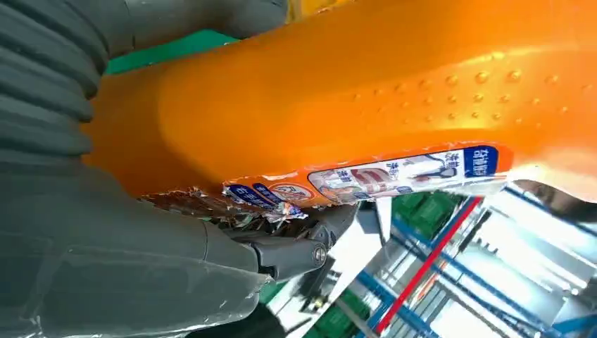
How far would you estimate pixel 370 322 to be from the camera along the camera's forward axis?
2.48m

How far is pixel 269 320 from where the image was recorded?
64.7cm

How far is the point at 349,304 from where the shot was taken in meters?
2.57

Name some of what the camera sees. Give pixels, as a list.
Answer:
- palm [113, 267]
- bottle [367, 92]
